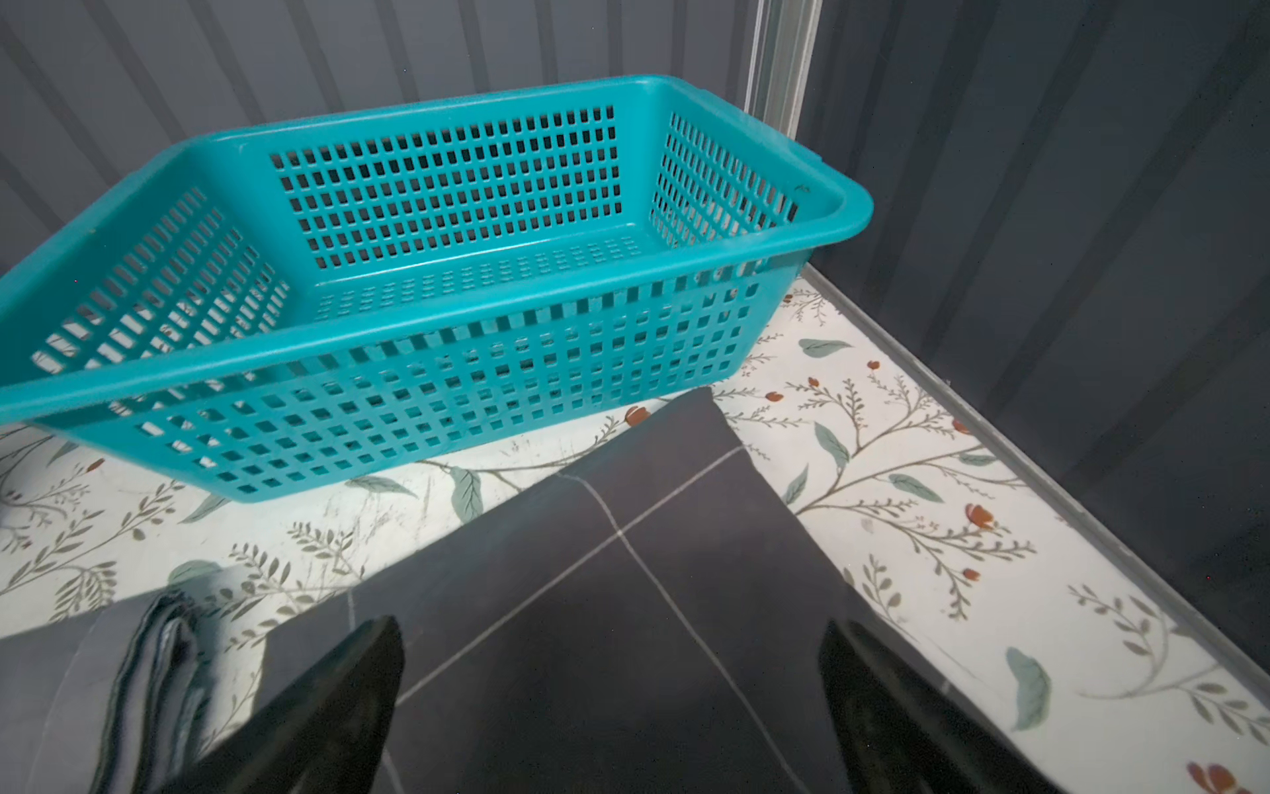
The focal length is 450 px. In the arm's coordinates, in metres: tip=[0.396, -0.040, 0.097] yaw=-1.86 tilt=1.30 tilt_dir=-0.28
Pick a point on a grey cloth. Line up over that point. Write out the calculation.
Grey cloth: pixel (99, 676)
Spot straight below the gripper: (633, 751)
Gap right in the picture: about -0.178 m
Gap up in the picture: about 0.013 m
Picture right, in the arm's axes = (cos(yaw), sin(yaw)) = (cos(-1.86), sin(-1.86)) = (-0.285, -0.958)
Picture up, in the arm's axes = (-sin(yaw), cos(yaw)) = (0.958, -0.285)
Move = gap right * picture right + gap up * picture up = -0.178 * (-0.285, -0.958) + 0.013 * (0.958, -0.285) = (0.063, 0.167) m
Target = tip + move = (0.396, -0.040) + (0.063, 0.167) = (0.459, 0.127) m
Distance to move = sqrt(0.063^2 + 0.167^2) = 0.178 m
Lined up before the move (within 0.02 m)? 0.178 >= 0.02, so no
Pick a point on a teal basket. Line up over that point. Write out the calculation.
Teal basket: pixel (346, 296)
Spot straight below the gripper: (633, 751)
Gap right in the picture: about -0.222 m
Gap up in the picture: about 0.271 m
Picture right, in the arm's axes = (cos(yaw), sin(yaw)) = (cos(-1.86), sin(-1.86)) = (-0.285, -0.958)
Picture up, in the arm's axes = (-sin(yaw), cos(yaw)) = (0.958, -0.285)
Move = gap right * picture right + gap up * picture up = -0.222 * (-0.285, -0.958) + 0.271 * (0.958, -0.285) = (0.323, 0.135) m
Target = tip + move = (0.396, -0.040) + (0.323, 0.135) = (0.719, 0.095) m
Distance to move = sqrt(0.323^2 + 0.135^2) = 0.350 m
Lined up before the move (within 0.02 m)? 0.350 >= 0.02, so no
